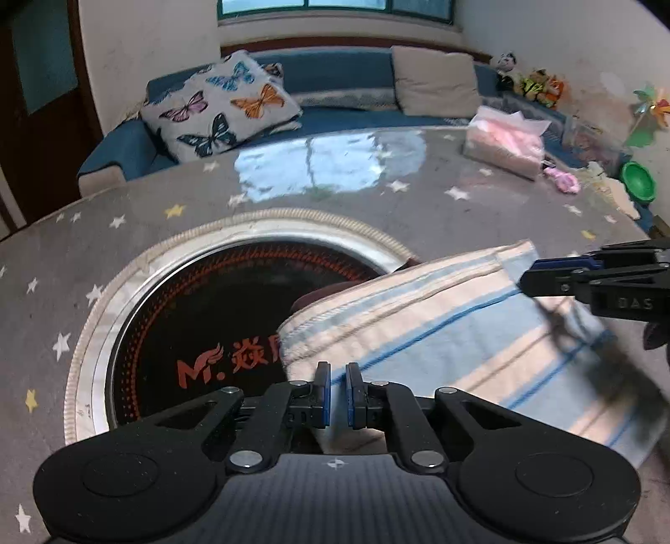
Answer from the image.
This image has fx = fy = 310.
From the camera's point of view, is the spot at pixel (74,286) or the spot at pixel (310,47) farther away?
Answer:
the spot at pixel (310,47)
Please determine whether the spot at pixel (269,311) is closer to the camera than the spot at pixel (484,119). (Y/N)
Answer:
Y
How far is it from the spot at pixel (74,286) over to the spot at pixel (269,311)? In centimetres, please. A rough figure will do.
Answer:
roughly 22 cm
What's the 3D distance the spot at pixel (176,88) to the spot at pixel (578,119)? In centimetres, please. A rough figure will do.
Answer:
roughly 215 cm
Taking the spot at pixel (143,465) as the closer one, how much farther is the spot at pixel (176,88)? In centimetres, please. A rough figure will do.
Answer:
roughly 103 cm
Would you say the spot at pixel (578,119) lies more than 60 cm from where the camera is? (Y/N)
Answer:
Y
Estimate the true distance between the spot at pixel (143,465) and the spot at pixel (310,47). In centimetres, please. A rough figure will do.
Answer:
roughly 201 cm
